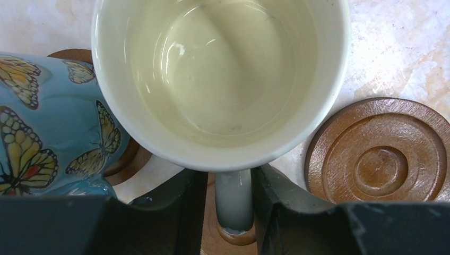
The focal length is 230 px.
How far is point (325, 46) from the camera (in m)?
0.092
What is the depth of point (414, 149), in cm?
16.7
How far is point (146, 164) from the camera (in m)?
0.193
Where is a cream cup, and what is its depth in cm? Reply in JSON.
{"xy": [221, 79], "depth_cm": 16.3}
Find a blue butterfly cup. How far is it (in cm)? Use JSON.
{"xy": [47, 133], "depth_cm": 9.7}
